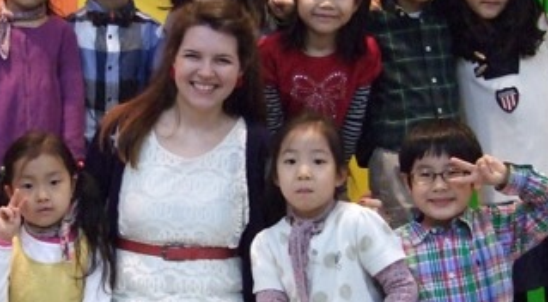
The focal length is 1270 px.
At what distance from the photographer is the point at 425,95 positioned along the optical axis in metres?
3.25

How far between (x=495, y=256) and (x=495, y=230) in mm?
65

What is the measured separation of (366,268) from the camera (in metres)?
2.67

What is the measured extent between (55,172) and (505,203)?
1.04 meters

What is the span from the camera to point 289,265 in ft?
8.72

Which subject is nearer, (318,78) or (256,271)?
(256,271)

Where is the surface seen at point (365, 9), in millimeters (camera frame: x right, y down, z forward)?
(224, -352, 3194)

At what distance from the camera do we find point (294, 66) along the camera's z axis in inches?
124

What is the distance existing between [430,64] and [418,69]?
0.04 metres

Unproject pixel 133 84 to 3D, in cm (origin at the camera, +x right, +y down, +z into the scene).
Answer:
(-36, -17, 319)

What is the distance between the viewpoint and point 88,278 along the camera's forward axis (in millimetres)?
2722

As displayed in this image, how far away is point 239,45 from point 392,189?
663 mm

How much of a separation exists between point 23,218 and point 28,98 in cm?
43

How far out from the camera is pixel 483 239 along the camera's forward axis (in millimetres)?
2770

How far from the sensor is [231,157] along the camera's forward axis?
9.20 feet

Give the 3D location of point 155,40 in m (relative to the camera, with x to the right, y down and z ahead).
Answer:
(-0.30, -0.28, 3.21)

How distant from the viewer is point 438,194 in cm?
275

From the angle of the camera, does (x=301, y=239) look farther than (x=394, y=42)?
No

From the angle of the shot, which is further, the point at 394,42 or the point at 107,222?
the point at 394,42

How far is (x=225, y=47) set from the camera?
9.03ft

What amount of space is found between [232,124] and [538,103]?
34.1 inches
